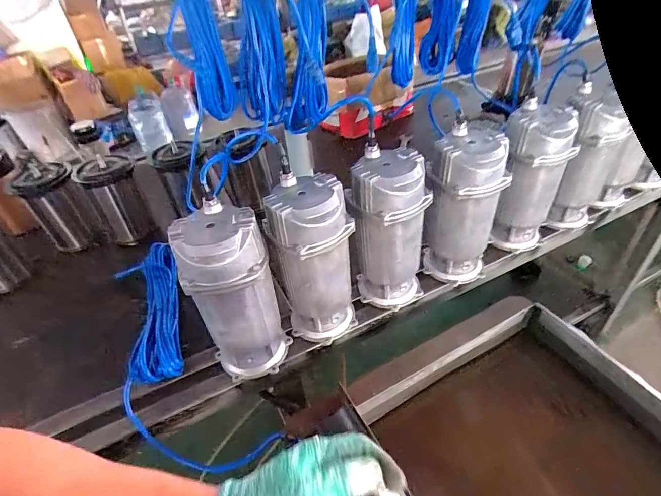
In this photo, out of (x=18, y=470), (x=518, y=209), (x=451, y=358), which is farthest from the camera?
(x=518, y=209)

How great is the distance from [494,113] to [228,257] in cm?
121.8

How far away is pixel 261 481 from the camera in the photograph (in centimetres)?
29.3

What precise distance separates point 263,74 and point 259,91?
0.179ft

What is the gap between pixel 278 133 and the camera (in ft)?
3.210

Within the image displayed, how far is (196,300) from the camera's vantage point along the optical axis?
548 mm

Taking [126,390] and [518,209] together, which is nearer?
[126,390]

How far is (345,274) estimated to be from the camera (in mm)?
670

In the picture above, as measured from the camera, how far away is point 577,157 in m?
0.787

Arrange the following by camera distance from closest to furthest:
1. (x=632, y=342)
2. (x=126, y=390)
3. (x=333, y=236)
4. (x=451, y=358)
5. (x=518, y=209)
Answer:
(x=333, y=236)
(x=126, y=390)
(x=451, y=358)
(x=518, y=209)
(x=632, y=342)

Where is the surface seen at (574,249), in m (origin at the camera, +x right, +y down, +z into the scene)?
(1.213, 0.006, 1.888)

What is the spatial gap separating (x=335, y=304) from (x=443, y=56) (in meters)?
0.738

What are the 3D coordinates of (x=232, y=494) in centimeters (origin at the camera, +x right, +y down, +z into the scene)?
(-7.4, 18.6, 28.8)

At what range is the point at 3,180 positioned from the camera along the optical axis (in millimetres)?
969

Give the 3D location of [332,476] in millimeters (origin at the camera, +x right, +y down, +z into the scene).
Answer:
(1, 176, 293)

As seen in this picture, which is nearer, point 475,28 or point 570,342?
point 570,342

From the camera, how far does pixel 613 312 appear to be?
1.544 metres

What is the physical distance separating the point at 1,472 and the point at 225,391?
0.400 m

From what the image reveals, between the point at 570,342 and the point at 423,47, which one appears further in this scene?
the point at 423,47

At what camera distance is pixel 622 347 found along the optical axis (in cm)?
157.1

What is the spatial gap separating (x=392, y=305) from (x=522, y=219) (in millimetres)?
343

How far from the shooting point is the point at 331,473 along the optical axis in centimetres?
29.5

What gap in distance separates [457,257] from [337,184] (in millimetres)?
322
